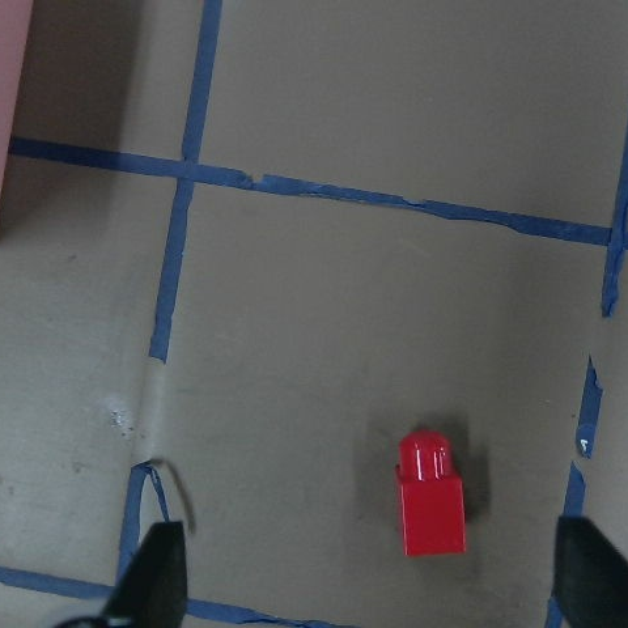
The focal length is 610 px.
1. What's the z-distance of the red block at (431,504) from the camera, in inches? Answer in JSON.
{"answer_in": 11.9}
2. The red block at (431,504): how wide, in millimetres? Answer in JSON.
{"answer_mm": 32}
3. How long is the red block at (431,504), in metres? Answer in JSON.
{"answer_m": 0.061}
